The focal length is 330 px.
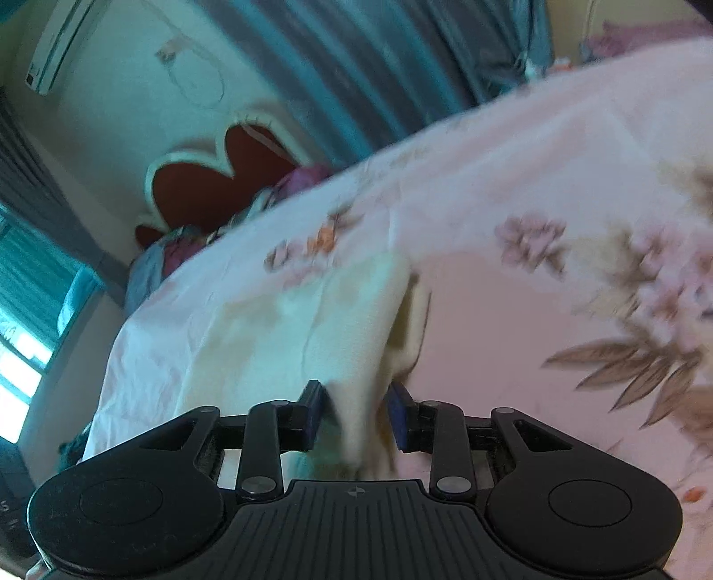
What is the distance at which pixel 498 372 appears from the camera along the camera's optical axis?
16.0cm

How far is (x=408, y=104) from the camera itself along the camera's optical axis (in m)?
1.222

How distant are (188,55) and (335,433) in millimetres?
1793

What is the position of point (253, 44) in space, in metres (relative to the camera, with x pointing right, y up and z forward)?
(-0.438, 1.121, 1.031)

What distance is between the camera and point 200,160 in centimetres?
151.9

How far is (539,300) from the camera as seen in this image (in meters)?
0.168

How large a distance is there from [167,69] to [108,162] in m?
0.820

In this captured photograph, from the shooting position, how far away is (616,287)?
14.0 cm

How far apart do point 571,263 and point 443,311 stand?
3.43 inches

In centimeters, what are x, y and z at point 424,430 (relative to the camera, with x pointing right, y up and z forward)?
(2.1, -3.7, 9.5)

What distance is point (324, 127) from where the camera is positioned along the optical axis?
1.338m

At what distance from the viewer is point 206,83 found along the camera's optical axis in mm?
1223

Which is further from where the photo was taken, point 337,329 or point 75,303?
point 75,303

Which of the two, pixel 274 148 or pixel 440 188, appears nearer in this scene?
pixel 440 188

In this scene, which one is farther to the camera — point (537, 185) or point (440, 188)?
point (440, 188)

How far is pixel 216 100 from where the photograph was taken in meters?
1.290

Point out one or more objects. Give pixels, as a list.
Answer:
- window (27, 321)

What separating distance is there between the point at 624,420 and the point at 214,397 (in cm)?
25.5
